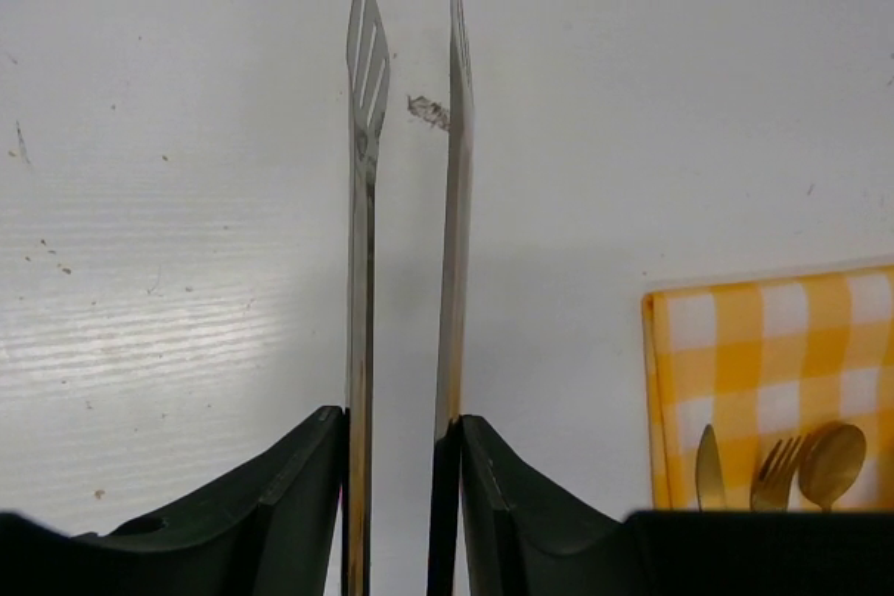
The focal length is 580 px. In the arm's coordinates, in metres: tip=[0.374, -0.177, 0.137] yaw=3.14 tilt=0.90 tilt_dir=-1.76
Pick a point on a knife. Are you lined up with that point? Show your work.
Knife: at (708, 475)
Spot straight below the gripper: (352, 396)
Offset right in the picture ≈ 0.182 m
Offset up in the picture ≈ -0.042 m
Picture right, in the arm's axes = (cos(yaw), sin(yaw)) = (cos(3.14), sin(3.14)) = (-1.000, 0.002)
Picture up, in the arm's axes = (-sin(yaw), cos(yaw)) = (-0.002, -1.000)
Move = offset right * picture right + offset up * picture up = 0.182 * (-1.000, 0.002) + (-0.042) * (-0.002, -1.000) = (-0.182, 0.042) m
New position = tip + move = (0.374, -0.177) + (-0.182, 0.042) = (0.192, -0.135) m
Distance to move = sqrt((-0.182)^2 + 0.042^2) = 0.187 m
Lined up (within 0.02 m)? 0.187 >= 0.02, so no
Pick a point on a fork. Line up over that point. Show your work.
Fork: at (770, 487)
Spot straight below the gripper: (352, 396)
Offset right in the picture ≈ 0.219 m
Offset up in the picture ≈ -0.050 m
Picture right, in the arm's axes = (cos(yaw), sin(yaw)) = (cos(3.14), sin(3.14)) = (-1.000, 0.002)
Picture up, in the arm's axes = (-sin(yaw), cos(yaw)) = (-0.002, -1.000)
Move = offset right * picture right + offset up * picture up = 0.219 * (-1.000, 0.002) + (-0.050) * (-0.002, -1.000) = (-0.219, 0.050) m
New position = tip + move = (0.374, -0.177) + (-0.219, 0.050) = (0.155, -0.127) m
Distance to move = sqrt((-0.219)^2 + 0.050^2) = 0.225 m
Lined up before the move (within 0.02 m)? 0.225 >= 0.02, so no
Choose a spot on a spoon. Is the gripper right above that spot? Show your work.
Spoon: at (832, 463)
Spot straight below the gripper: (352, 396)
Offset right in the picture ≈ 0.249 m
Offset up in the picture ≈ -0.037 m
Picture right, in the arm's axes = (cos(yaw), sin(yaw)) = (cos(3.14), sin(3.14)) = (-1.000, 0.002)
Picture up, in the arm's axes = (-sin(yaw), cos(yaw)) = (-0.002, -1.000)
Move = offset right * picture right + offset up * picture up = 0.249 * (-1.000, 0.002) + (-0.037) * (-0.002, -1.000) = (-0.249, 0.037) m
New position = tip + move = (0.374, -0.177) + (-0.249, 0.037) = (0.125, -0.140) m
Distance to move = sqrt((-0.249)^2 + 0.037^2) = 0.252 m
Lined up (within 0.02 m)? 0.252 >= 0.02, so no
